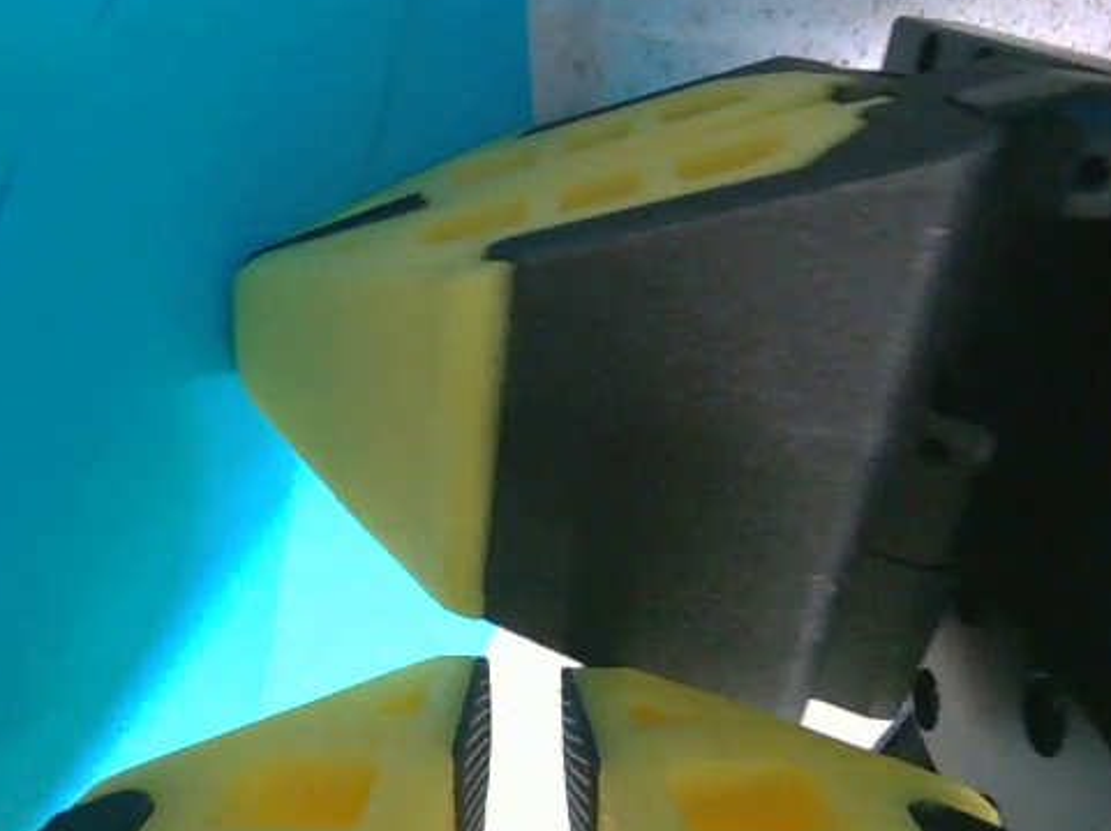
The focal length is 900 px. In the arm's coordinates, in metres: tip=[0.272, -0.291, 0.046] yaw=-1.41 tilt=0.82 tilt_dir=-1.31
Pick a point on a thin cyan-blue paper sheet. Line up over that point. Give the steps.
Thin cyan-blue paper sheet: at (98, 575)
Going straight down, the gripper lands at: (323, 555)
Offset right in the image ~ -0.027 m
Offset up in the image ~ 0.010 m (measured in the arm's xy plane; from this camera angle, the point appears below the landing spot)
Image right, in the arm's axes = (cos(yaw), sin(yaw)) = (cos(-1.41), sin(-1.41)) = (0.160, -0.987)
Image up, in the arm's axes = (-sin(yaw), cos(yaw)) = (0.987, 0.160)
Move = offset right * image right + offset up * image up = -0.027 * (0.160, -0.987) + 0.010 * (0.987, 0.160) = (0.006, 0.028) m
Target = tip + move = (0.272, -0.291) + (0.006, 0.028) = (0.278, -0.263) m
Length of the move = sqrt(0.006**2 + 0.028**2) = 0.029 m
Already lined up (within 0.02 m)? 0.029 >= 0.02, so no
